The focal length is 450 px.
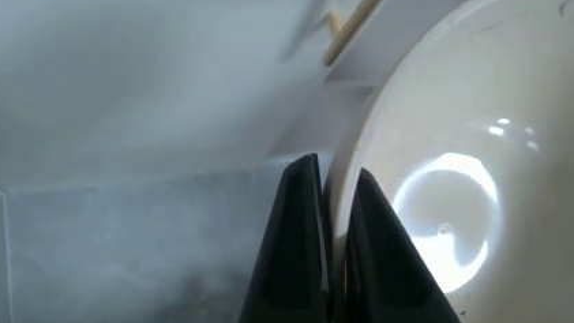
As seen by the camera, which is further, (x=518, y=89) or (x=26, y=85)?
(x=26, y=85)

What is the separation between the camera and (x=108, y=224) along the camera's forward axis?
788 millimetres

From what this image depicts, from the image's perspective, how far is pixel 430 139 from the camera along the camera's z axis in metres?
0.157

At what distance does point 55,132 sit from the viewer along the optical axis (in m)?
0.441

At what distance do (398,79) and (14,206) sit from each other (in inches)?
31.96

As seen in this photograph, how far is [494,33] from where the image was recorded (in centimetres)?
13.0

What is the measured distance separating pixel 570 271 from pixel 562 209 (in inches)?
0.95

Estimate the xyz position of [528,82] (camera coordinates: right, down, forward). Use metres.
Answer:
(0.082, -0.027, 0.150)

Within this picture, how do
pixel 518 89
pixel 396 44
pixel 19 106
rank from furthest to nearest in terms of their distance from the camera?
pixel 396 44 > pixel 19 106 > pixel 518 89

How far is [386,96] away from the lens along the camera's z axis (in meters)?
0.100

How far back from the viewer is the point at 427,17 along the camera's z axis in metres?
0.585

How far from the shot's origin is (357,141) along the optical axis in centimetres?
10.0

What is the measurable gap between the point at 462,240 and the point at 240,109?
14.09 inches

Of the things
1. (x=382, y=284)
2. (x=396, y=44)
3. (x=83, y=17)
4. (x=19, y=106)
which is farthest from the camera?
(x=396, y=44)

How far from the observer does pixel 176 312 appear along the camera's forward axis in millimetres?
793

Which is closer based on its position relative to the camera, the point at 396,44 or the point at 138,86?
the point at 138,86

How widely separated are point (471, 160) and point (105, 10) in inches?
8.91

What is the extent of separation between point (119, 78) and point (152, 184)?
1.618ft

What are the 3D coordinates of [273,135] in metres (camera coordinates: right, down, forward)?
(-0.020, -0.036, 0.634)

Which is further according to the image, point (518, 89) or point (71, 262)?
point (71, 262)

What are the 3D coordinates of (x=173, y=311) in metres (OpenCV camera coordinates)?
(-0.206, 0.273, 0.792)

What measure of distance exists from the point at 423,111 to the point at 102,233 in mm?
751

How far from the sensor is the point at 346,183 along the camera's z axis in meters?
0.097
